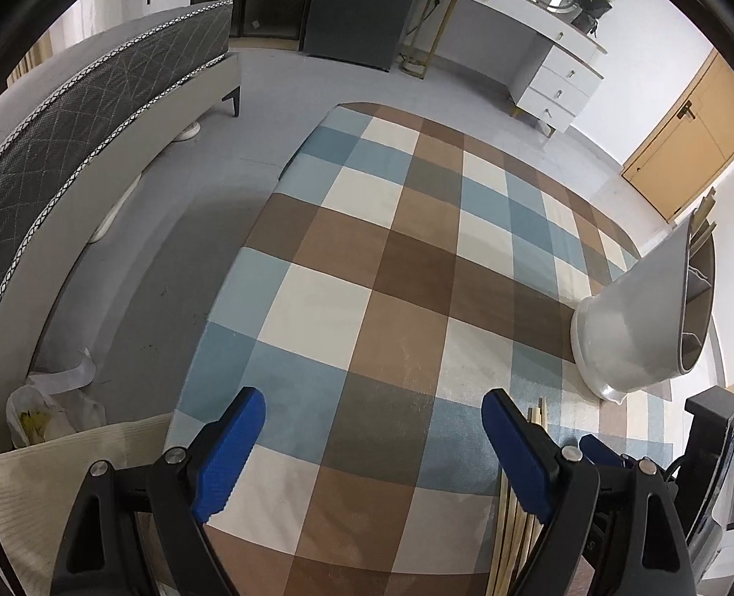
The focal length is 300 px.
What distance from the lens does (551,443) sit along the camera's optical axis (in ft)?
0.23

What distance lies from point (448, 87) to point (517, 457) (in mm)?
1759

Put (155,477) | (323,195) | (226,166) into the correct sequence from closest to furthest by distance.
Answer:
(155,477), (323,195), (226,166)

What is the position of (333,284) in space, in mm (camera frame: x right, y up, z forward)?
(-23, 9, 213)

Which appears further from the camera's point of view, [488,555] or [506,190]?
[506,190]

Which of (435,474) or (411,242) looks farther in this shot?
(411,242)

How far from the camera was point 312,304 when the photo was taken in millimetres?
203

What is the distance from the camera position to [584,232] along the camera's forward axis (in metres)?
0.34

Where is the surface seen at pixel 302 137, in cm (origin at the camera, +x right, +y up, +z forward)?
(-19.5, 48.9, 81.4)

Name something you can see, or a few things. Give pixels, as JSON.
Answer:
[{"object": "yellow door", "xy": [692, 142]}, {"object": "grey bed", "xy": [78, 117]}, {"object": "white desk", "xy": [545, 53]}]

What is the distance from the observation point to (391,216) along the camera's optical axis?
0.839 feet

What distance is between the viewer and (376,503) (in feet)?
0.50

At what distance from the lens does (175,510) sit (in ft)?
0.15

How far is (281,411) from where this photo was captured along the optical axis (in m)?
0.17

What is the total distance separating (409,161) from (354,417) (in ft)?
0.85

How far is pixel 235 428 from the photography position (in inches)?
3.34

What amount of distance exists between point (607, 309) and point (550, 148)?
160.1 centimetres

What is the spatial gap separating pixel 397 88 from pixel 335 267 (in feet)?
4.36
